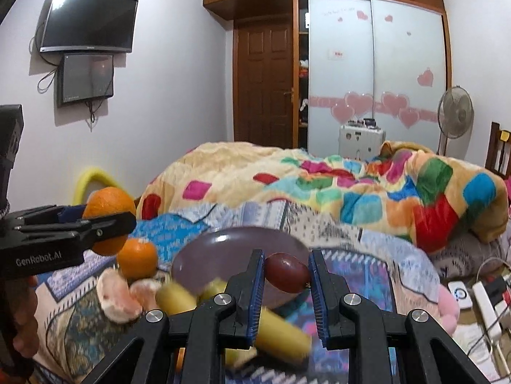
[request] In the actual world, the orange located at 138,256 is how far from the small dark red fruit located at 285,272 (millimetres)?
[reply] That's roughly 252 mm.
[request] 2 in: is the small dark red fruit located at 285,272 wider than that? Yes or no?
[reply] No.
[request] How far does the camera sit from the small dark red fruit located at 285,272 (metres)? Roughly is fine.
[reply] It's roughly 0.11 m from the lens.
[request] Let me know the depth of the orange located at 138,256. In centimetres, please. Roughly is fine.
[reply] Roughly 26 cm.
